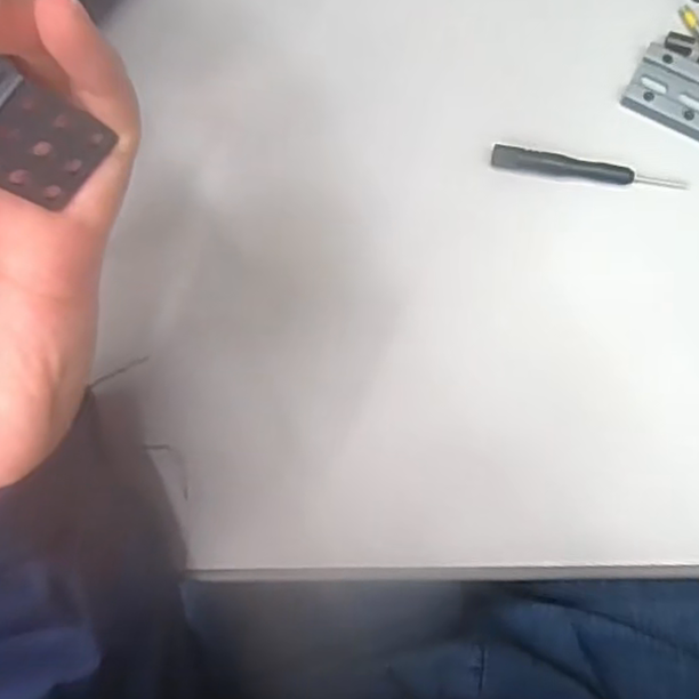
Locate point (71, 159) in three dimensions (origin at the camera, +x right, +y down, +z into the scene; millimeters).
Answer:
(-62, -43, 173)

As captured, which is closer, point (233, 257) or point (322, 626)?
point (233, 257)

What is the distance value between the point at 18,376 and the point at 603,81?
0.222 m

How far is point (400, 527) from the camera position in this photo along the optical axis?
0.266 m

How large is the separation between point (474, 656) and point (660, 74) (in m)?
0.299

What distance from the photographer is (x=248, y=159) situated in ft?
0.915

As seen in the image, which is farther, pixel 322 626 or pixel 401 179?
pixel 322 626

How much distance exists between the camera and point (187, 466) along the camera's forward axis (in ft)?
0.910

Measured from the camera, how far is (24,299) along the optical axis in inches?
7.11

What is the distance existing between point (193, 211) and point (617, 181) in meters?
0.158

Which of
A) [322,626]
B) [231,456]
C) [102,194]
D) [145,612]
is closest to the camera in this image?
[102,194]

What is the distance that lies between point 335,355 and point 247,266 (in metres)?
0.047

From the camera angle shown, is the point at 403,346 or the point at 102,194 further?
the point at 403,346

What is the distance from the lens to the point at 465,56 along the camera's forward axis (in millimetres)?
277

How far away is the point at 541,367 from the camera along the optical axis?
270 millimetres

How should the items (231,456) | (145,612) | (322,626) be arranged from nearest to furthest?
(145,612) → (231,456) → (322,626)

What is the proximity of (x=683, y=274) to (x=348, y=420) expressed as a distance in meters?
0.134

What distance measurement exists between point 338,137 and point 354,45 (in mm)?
38

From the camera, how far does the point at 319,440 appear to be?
27.2 cm

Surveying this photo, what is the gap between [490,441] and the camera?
0.271 meters

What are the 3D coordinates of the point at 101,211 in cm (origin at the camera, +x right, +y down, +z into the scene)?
(-5.9, -3.4, 18.3)

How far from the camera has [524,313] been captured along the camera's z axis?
0.271 meters

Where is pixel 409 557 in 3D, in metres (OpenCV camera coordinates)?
(0.022, 0.073, 0.264)
